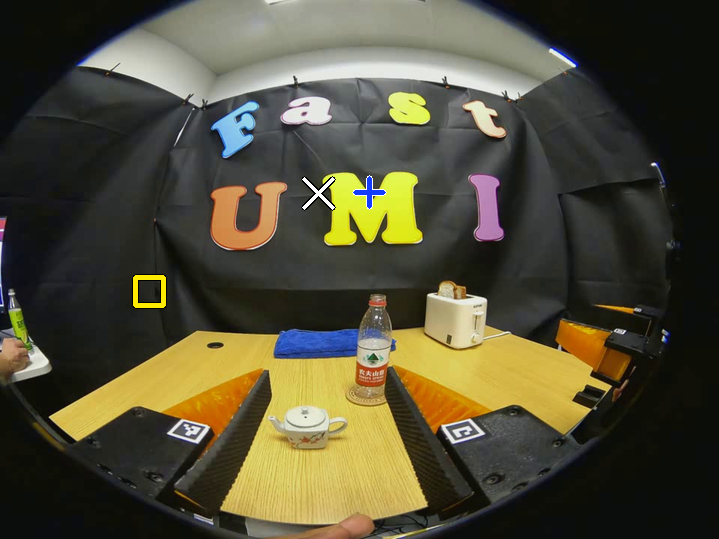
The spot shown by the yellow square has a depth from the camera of 62.8 cm.
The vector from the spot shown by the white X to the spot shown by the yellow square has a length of 76.6 cm.
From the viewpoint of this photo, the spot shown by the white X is 77.5 cm away.
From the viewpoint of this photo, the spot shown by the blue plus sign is 77.4 cm away.
